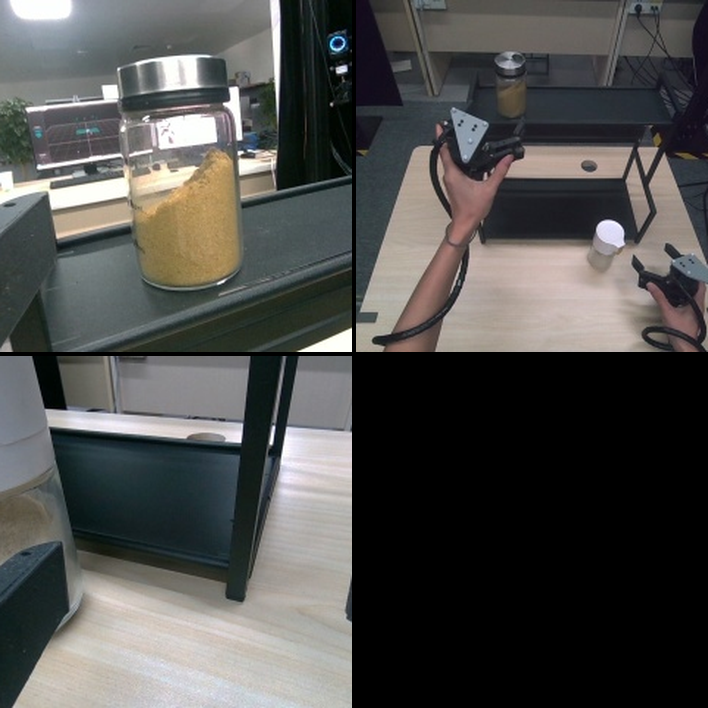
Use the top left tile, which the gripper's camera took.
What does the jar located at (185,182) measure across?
I'd estimate 5.8 centimeters.
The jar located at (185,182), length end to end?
Approximately 11.2 centimeters.
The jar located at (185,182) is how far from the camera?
About 15.0 centimeters from the camera.
